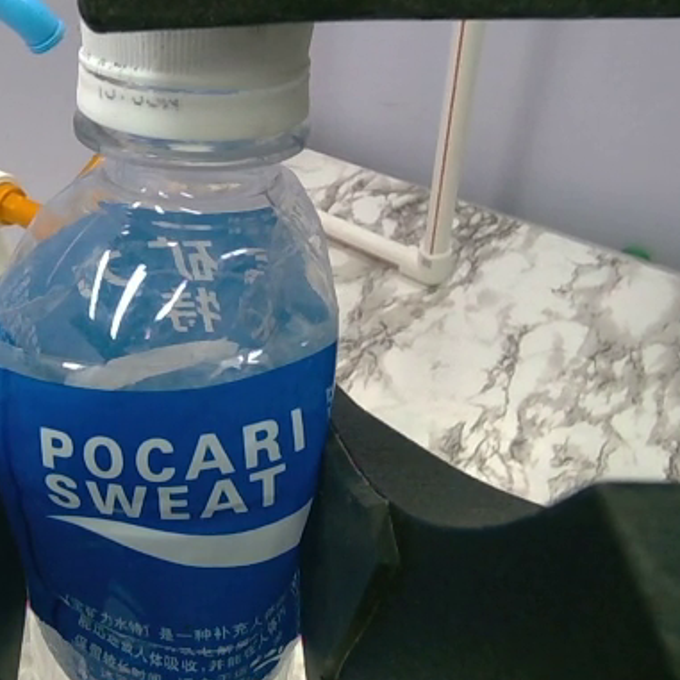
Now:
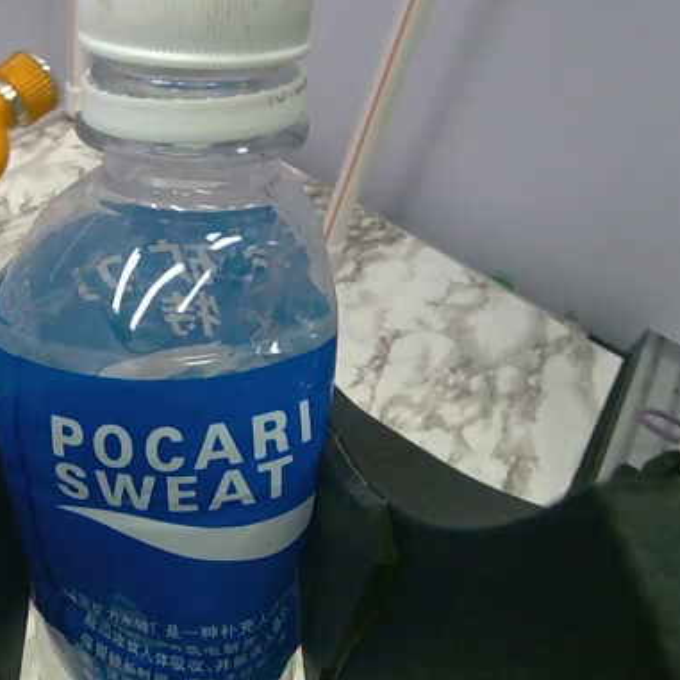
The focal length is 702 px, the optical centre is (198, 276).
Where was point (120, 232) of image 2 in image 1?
moved
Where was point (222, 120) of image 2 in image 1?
moved
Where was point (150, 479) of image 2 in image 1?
moved
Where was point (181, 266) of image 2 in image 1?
moved
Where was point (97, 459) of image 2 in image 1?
moved
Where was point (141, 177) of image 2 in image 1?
moved
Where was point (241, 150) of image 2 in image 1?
moved
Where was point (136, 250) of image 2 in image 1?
moved
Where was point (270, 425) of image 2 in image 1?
moved
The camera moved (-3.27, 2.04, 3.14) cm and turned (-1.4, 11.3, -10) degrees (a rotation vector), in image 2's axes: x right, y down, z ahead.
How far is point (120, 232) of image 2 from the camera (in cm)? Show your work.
Same point in image 1: it moved, so can't triangulate
Depth ≈ 9.2 cm
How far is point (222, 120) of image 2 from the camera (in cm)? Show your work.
Same point in image 1: it moved, so can't triangulate
Depth ≈ 8.6 cm
